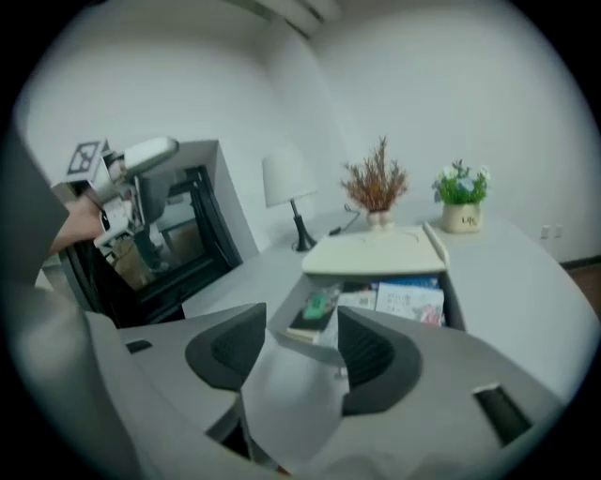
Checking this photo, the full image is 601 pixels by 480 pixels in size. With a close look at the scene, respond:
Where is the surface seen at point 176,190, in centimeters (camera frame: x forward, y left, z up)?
(61.9, 71.4, 26.7)

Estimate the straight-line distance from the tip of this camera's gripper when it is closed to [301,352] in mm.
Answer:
126

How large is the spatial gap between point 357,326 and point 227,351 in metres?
0.082

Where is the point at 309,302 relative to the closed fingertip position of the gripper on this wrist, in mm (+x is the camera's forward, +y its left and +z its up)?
(130, -19, -61)

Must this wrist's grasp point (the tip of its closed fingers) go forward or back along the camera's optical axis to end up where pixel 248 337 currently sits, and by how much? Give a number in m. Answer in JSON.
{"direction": "back", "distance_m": 0.021}

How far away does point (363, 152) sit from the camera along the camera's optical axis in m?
0.909

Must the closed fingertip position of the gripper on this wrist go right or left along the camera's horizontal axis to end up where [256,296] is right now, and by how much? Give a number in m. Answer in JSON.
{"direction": "left", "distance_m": 0.112}

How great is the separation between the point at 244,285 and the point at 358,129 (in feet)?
3.948

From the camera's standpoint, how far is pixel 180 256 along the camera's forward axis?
1.064 metres

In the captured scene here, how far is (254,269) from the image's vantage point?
519 mm

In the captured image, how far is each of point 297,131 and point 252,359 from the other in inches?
47.43

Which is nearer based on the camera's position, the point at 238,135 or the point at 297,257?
the point at 297,257

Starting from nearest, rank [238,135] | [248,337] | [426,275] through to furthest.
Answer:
[248,337] → [426,275] → [238,135]

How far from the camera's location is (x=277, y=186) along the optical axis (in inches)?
16.82

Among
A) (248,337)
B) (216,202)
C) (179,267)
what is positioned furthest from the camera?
(179,267)

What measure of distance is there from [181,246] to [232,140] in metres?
1.059

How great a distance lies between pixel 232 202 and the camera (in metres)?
0.676

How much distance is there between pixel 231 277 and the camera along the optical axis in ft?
1.665

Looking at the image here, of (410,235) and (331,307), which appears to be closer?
(331,307)

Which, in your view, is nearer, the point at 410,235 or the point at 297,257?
the point at 410,235

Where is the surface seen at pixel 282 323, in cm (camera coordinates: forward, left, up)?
(19.9, 3.2, -13.5)

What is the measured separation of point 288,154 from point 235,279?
0.478m

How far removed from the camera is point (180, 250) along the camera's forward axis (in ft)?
3.490

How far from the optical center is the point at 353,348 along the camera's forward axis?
0.082 meters

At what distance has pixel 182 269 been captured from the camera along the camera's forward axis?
1.066 metres

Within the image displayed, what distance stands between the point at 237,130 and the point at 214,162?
212 mm

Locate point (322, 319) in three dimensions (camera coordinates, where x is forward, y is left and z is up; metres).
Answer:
(0.186, -0.029, -0.118)
